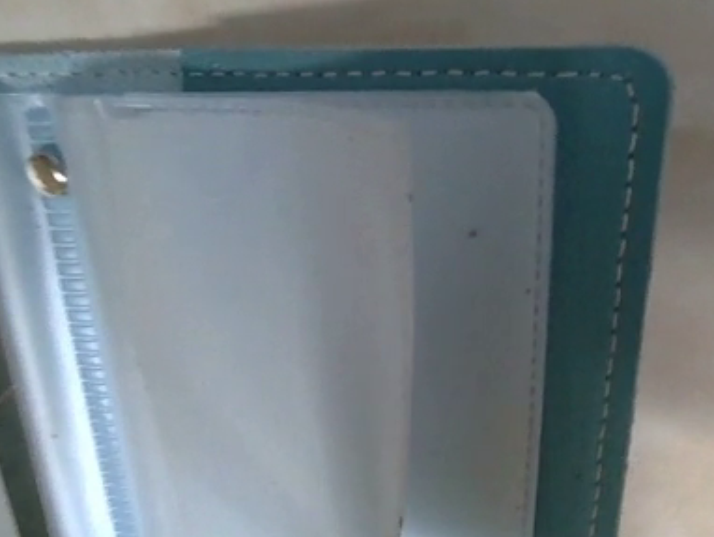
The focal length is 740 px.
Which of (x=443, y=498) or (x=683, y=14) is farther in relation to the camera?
(x=443, y=498)

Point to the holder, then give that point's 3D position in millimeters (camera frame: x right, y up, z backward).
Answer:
[606, 335], at (36, -10, -106)

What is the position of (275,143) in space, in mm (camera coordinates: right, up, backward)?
(-11, 17, -100)

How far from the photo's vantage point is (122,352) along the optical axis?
115 mm

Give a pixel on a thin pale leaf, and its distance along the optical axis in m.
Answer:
[253,335], 0.109 m

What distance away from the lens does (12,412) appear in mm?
120

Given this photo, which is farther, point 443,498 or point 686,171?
point 443,498

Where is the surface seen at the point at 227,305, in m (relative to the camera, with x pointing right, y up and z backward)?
(-0.019, -0.006, -0.108)

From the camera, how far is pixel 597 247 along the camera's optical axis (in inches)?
3.98

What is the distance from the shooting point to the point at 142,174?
4.09 inches

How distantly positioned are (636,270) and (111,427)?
86 millimetres

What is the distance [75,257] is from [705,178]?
0.295 feet

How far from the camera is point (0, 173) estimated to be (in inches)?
4.22

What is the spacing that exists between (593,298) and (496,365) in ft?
0.056

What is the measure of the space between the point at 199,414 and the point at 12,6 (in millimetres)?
63

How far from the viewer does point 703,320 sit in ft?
0.342

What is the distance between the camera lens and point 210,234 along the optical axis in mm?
105

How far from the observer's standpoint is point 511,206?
0.100 m
